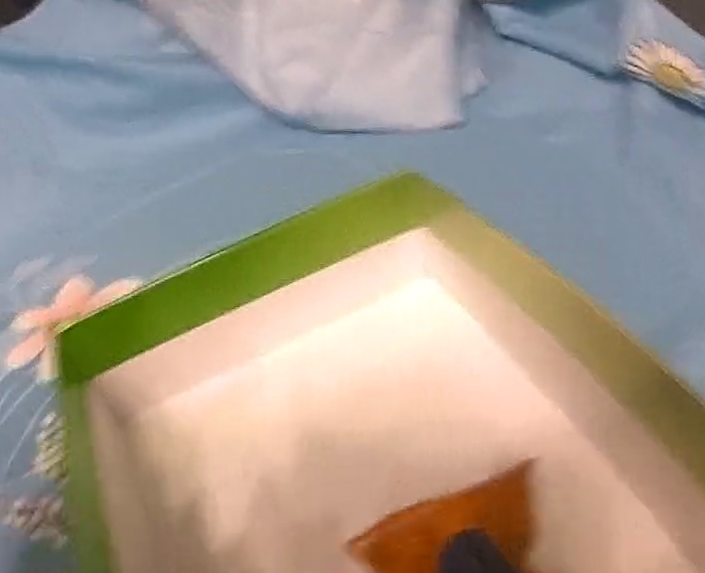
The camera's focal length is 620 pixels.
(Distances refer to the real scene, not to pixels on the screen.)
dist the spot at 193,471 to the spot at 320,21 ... 17 inches
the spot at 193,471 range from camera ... 11 inches
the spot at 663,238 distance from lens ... 13 inches
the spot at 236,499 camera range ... 10 inches
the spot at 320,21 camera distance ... 21 inches
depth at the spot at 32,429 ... 13 inches
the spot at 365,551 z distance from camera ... 9 inches
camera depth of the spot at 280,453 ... 11 inches
